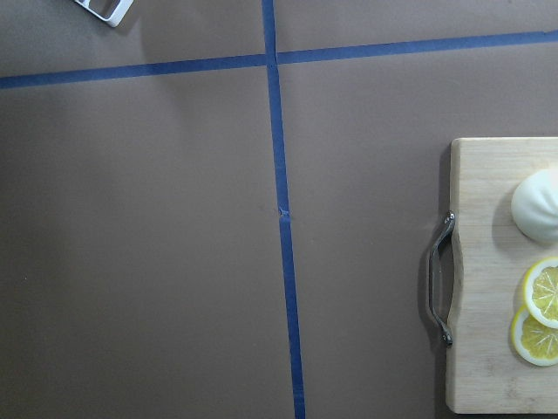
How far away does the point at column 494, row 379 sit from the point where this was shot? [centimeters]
Along the camera's viewing axis, the point at column 494, row 379 is 34.4 cm out.
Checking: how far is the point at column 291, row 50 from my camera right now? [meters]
In this image, the depth of the point at column 291, row 50 is roughly 0.347 m.
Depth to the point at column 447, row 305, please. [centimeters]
The camera sees the point at column 447, row 305 at a depth of 35.7 cm.
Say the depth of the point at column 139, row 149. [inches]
In this image, the depth of the point at column 139, row 149 is roughly 13.9 in.
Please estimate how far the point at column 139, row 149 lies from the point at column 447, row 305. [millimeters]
The actual distance between the point at column 139, row 149 and the point at column 447, row 305 is close to 302 mm.
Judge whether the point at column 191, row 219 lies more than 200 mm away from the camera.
yep
